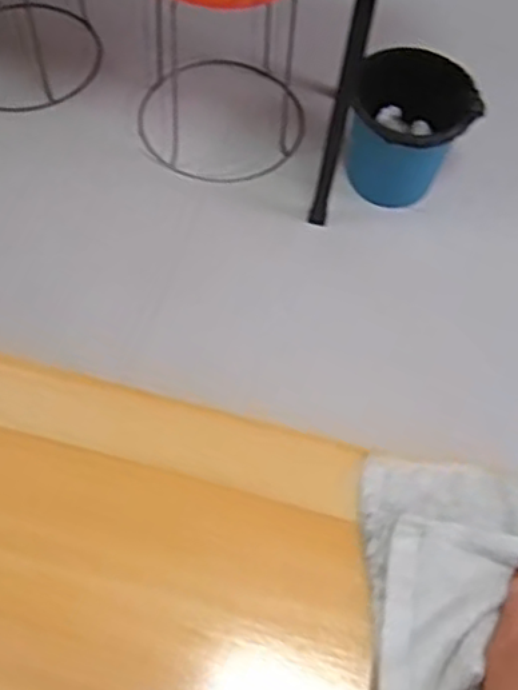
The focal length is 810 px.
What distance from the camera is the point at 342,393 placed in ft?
6.443

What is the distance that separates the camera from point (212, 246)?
1.769 m

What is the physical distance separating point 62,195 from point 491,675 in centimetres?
159.3

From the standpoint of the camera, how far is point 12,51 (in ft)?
6.085

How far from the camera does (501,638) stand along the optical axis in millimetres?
506

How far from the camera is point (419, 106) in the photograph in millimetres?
1751

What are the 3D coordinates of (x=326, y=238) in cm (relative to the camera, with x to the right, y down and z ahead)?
(14.9, -23.7, 179.1)

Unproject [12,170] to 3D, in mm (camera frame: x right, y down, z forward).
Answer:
(-584, -414, 1881)

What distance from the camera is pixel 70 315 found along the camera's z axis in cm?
183.4

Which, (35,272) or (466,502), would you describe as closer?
(466,502)

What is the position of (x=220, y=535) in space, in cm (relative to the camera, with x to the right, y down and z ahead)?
(-2.7, 13.2, 58.0)

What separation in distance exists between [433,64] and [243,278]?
24.05 inches

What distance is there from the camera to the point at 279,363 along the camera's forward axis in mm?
1868

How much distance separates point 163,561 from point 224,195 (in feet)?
4.161

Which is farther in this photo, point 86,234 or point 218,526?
point 86,234

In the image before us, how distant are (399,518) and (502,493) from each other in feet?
0.245

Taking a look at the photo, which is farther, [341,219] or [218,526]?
[341,219]

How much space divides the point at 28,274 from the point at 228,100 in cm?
61.2

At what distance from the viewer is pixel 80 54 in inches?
76.74

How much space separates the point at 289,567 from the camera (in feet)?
1.861

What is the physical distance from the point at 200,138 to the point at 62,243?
40.6 cm
